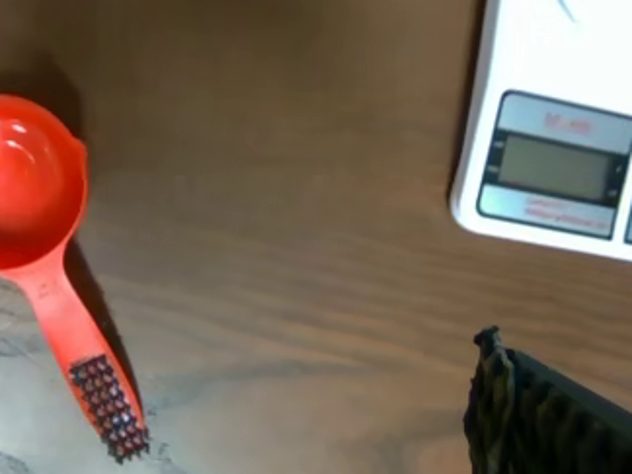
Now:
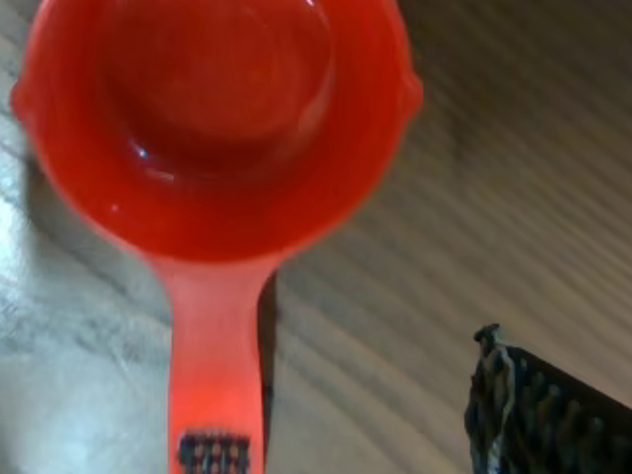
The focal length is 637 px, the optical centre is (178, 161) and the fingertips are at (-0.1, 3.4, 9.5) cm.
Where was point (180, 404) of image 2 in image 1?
[59, 350]
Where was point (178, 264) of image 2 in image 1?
[17, 269]
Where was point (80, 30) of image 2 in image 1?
out of view
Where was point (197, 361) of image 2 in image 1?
[57, 324]
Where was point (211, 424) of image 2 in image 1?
[80, 354]
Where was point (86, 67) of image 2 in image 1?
out of view
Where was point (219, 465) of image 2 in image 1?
[98, 378]
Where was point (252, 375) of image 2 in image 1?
[83, 312]
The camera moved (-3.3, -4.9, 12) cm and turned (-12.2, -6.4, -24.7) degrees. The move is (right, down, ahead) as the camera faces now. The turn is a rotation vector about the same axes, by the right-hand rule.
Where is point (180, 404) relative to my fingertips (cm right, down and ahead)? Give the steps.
In image 1: (59, 350)
Lens distortion: small
Without the rotation = (59, 350) rotated by (12.2, 6.4, 24.7) degrees = (96, 163)
Shift in y = 163 − 404 = -241 px
Pixels from centre = 163 − 161 = 2 px
Depth = (focal length × move down − pixels from centre × move ahead) / shift = (637 × (-4.9) − 2 × 12) / (-241) = (-3121.3 − 24) / (-241) = -3145.3 / (-241) = 13.1 cm
Right of the camera = (x − centre x) × depth / focal length = (180 − 178) × 13.1 / 637 = 0.0 cm
Down from the camera = (y − centre y) × depth / focal length = (404 − 161) × 13.1 / 637 = 5.0 cm
Offset = (right, down, depth) − fingertips = (0.0, 5.0, 13.1) − (-0.1, 3.4, 9.5) = (0.1, 1.6, 3.6) cm
Is that point where the fingertips would close? no
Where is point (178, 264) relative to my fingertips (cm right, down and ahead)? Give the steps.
In image 1: (17, 269)
Lens distortion: small
Without the rotation = (17, 269) rotated by (12.2, 6.4, 24.7) degrees = (88, 75)
Shift in y = 75 − 264 = -189 px
Pixels from centre = 75 − 161 = -86 px
Depth = (focal length × move down − pixels from centre × move ahead) / shift = (637 × (-4.9) − (-86) × 12) / (-189) = (-3121.3 − (-1032)) / (-189) = -2089.3 / (-189) = 11.1 cm
Right of the camera = (x − centre x) × depth / focal length = (178 − 178) × 11.1 / 637 = 0.0 cm
Down from the camera = (y − centre y) × depth / focal length = (264 − 161) × 11.1 / 637 = 1.8 cm
Offset = (right, down, depth) − fingertips = (0.0, 1.8, 11.1) − (-0.1, 3.4, 9.5) = (0.1, -1.6, 1.6) cm
Is that point where the fingertips would close? no
